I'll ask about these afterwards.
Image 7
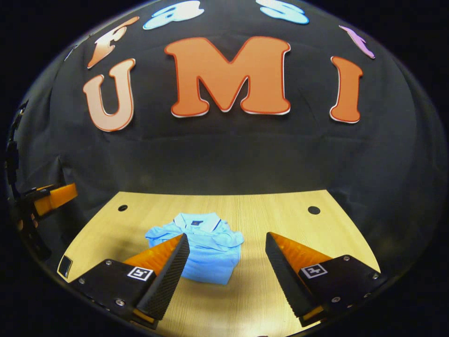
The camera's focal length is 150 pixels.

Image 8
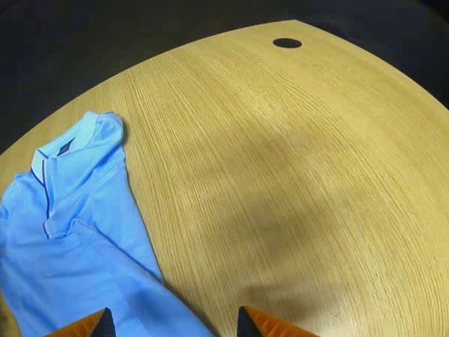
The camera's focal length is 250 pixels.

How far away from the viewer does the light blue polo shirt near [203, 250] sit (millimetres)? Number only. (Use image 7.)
360
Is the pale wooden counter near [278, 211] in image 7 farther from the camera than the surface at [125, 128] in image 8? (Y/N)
Y
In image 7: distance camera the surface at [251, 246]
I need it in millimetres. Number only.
375
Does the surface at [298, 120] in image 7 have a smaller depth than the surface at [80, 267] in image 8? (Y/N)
N
